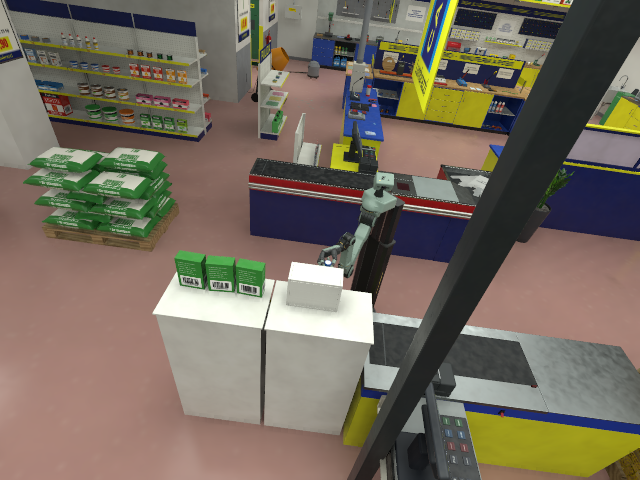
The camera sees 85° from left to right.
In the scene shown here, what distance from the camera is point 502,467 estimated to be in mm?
2605

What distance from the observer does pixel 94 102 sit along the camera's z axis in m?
6.265

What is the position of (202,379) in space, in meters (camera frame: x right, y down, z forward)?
(-0.774, 0.919, 2.290)

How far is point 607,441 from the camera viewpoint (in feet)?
7.361

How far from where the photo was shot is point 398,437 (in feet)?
6.057

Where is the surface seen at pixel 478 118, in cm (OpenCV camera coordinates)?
(370.2, -283.7, 811.5)

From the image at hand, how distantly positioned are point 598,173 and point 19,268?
702.5 centimetres

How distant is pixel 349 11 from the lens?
35.674 feet

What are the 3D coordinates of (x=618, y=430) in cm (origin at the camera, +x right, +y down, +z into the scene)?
(183.4, 117.1, 213.5)

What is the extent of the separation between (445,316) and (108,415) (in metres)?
2.661

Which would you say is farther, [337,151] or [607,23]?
[337,151]

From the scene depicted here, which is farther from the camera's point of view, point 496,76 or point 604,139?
point 496,76

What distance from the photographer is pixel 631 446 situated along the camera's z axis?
2259 mm

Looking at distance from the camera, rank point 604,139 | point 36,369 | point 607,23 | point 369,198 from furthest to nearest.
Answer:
point 604,139 → point 36,369 → point 369,198 → point 607,23

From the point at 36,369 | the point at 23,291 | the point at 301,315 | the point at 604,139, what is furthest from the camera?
the point at 604,139

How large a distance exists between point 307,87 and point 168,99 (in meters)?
4.717

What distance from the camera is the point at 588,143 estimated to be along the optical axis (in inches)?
175.89

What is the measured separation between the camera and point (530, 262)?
4.589 m

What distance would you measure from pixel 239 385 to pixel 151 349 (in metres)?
1.183

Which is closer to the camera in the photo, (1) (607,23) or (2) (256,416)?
(1) (607,23)

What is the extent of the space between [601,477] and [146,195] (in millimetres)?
4743

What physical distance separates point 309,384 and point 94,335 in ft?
6.902

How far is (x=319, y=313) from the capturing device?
200.0cm
